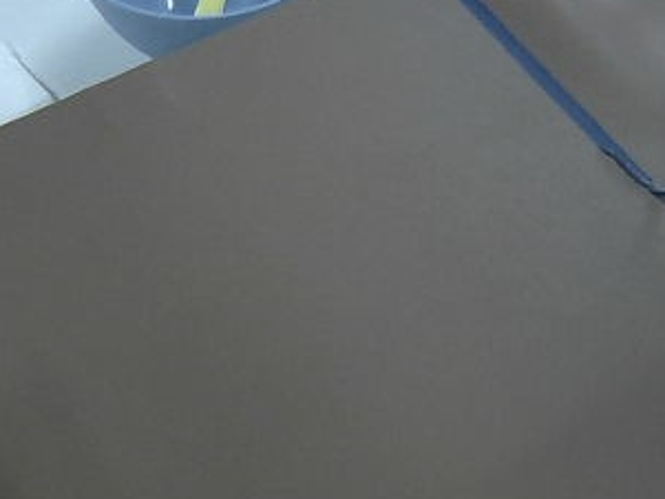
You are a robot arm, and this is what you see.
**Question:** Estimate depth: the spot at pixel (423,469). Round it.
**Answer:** 0.46 m or so.

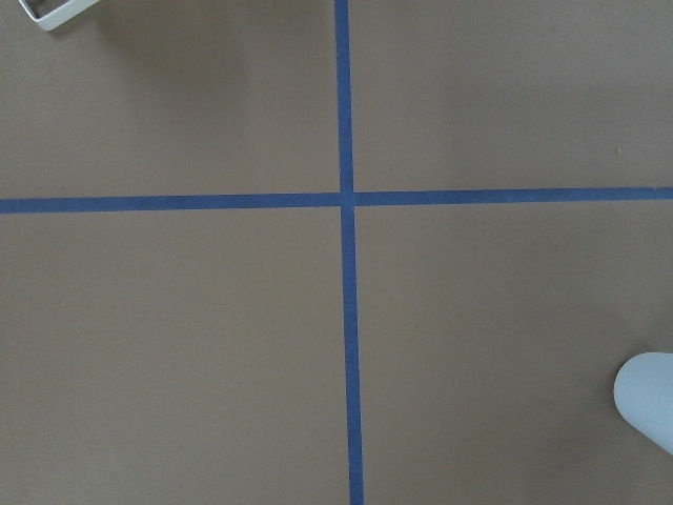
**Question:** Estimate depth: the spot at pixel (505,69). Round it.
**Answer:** 0.36 m or so.

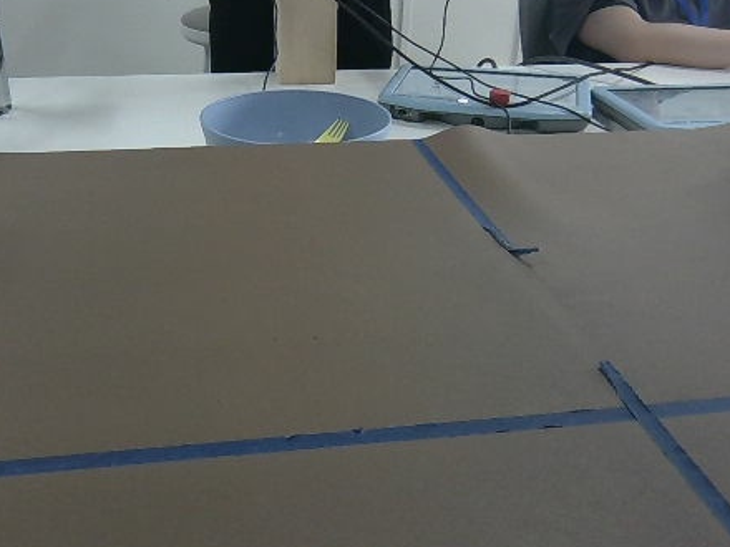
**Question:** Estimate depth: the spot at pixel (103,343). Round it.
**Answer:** 0.40 m or so.

